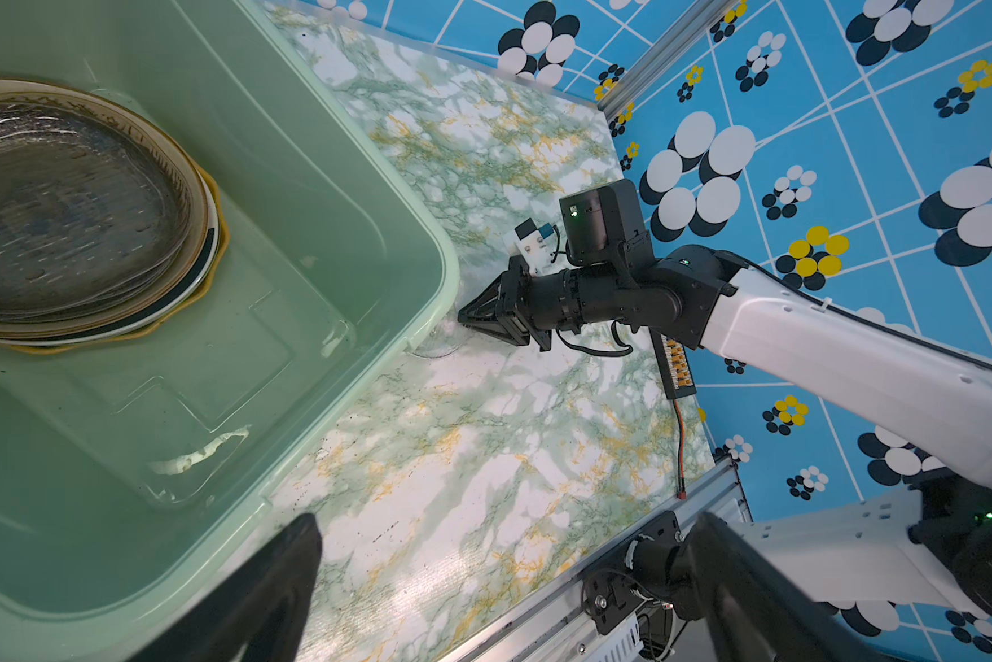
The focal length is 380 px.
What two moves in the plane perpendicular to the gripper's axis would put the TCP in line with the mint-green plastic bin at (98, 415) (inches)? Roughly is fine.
12 in to the left; 4 in down
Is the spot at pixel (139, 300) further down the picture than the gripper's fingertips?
no
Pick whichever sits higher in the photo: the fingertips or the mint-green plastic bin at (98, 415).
the mint-green plastic bin at (98, 415)
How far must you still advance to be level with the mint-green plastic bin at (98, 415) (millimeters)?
163 mm
